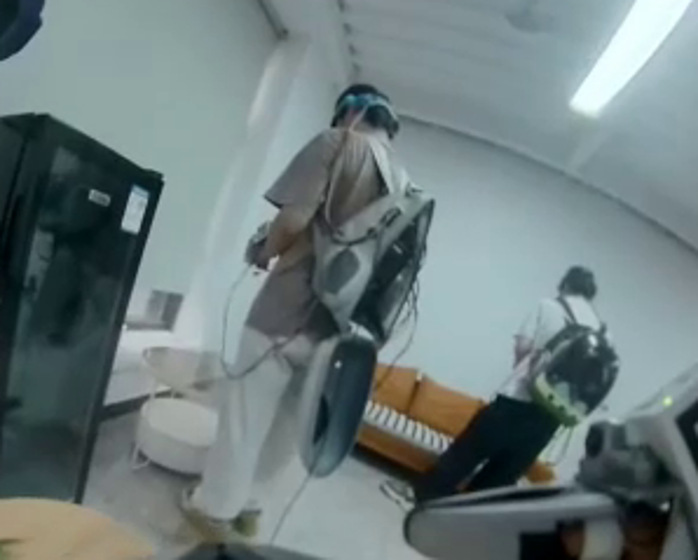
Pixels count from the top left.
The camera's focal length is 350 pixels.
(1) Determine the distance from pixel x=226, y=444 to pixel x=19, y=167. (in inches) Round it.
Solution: around 34 inches
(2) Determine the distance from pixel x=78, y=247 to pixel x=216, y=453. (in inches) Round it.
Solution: around 28 inches
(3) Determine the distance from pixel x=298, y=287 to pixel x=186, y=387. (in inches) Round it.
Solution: around 21 inches
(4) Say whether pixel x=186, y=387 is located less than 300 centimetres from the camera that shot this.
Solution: yes
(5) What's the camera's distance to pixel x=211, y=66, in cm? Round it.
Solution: around 162 centimetres
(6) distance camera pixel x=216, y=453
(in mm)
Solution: around 904 millimetres
